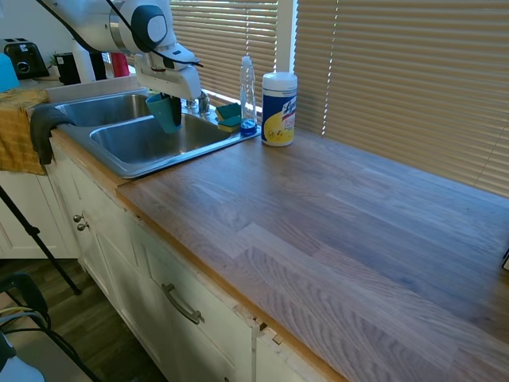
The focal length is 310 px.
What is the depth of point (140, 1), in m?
0.607
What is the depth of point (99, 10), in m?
0.603
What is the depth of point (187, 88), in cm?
74.6
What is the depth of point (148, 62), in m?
0.736
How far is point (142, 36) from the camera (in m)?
0.606
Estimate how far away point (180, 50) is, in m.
0.734
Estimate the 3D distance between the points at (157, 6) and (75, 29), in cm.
16.4
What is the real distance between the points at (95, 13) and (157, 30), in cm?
11.6
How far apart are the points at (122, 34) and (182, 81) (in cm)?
17.0
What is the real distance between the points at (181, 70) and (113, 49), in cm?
14.7
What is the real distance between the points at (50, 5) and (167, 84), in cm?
28.6
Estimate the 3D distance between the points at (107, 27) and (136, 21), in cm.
6.1
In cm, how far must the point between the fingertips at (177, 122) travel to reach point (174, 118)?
2.2
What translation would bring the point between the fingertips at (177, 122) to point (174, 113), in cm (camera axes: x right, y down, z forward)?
0.0, -1.8, -3.6
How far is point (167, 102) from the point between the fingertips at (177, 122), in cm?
6.7
